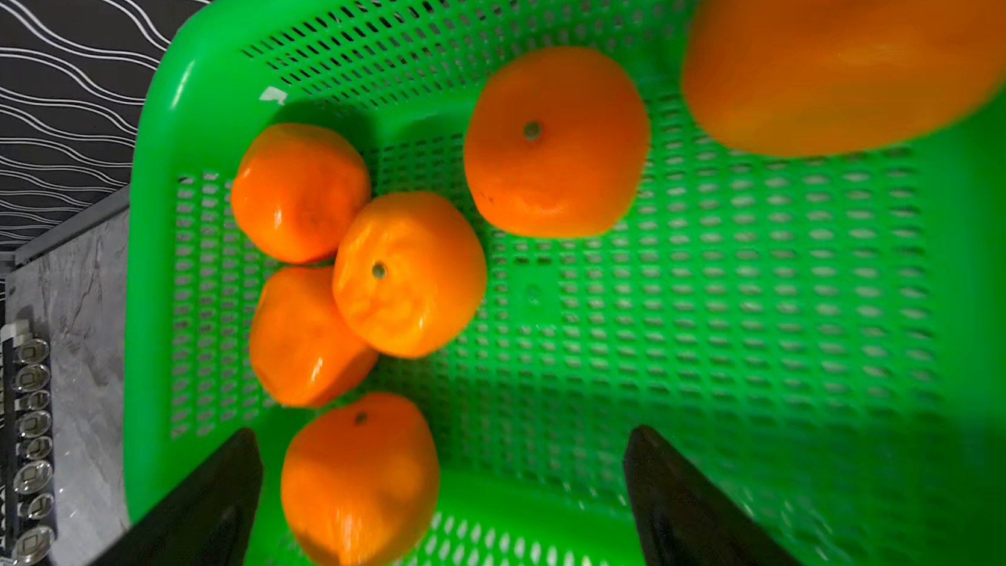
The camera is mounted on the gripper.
**Which way should the green basket near (803, 310) be pushed to move it toward the middle of the photo, right or left?**
left

**To put the green basket near (803, 310) at the image centre by turning the camera, should the camera turn right or left?**
right

